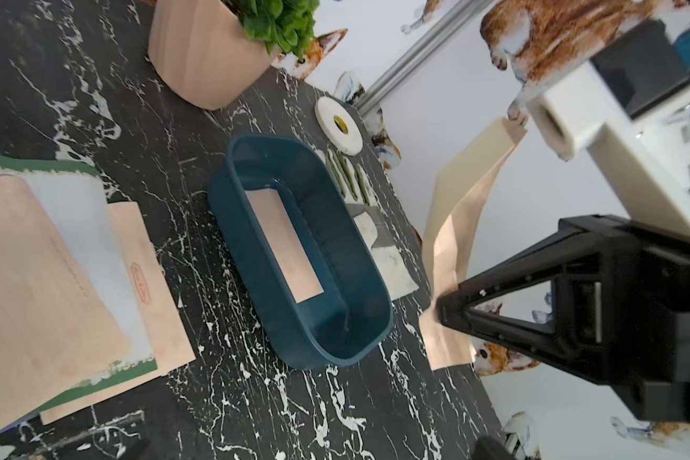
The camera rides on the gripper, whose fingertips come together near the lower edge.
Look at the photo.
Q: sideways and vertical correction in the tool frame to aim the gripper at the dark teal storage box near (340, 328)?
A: 28 millimeters right / 176 millimeters down.
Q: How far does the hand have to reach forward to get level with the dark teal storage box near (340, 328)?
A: Approx. 281 millimeters.
